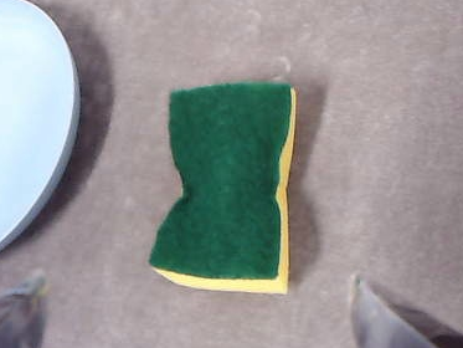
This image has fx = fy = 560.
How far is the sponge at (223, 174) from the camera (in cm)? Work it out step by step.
Actual size ≈ 10.4 cm
Endpoints: (218, 289), (228, 83)
Apparent size = √((228 - 218)² + (289 - 83)²) = 206 px
Depth = focal length · actual size / apparent size = 560 · 10.4 / 206 = 28.3 cm
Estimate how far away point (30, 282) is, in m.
0.344
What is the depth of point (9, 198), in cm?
36.5
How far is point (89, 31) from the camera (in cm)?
38.6
